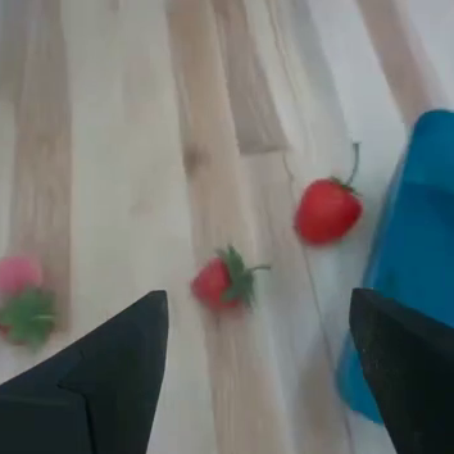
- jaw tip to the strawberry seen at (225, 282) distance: 0.146 meters
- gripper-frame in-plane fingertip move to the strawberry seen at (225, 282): left 0.008 meters, down 0.062 meters
